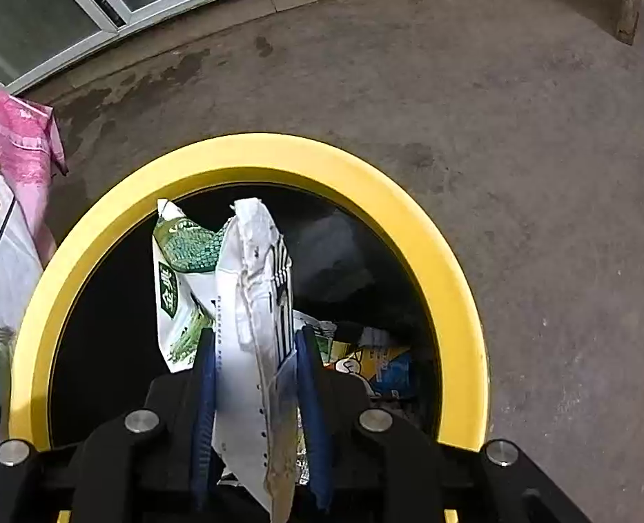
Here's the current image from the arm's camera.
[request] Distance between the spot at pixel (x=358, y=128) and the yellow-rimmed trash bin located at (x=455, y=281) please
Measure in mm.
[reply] Looks like 710 mm.
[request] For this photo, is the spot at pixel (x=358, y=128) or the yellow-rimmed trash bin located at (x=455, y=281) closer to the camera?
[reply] The yellow-rimmed trash bin located at (x=455, y=281) is closer to the camera.
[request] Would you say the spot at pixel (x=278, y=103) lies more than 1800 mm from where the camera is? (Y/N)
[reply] N
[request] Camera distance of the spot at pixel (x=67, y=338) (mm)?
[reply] Approximately 242 mm.
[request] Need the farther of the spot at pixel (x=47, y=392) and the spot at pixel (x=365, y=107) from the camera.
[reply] The spot at pixel (x=365, y=107) is farther.
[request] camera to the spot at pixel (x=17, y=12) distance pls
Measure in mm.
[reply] It's roughly 875 mm from the lens.
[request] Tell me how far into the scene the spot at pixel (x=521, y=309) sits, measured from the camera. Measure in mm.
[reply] Maybe 598 mm.
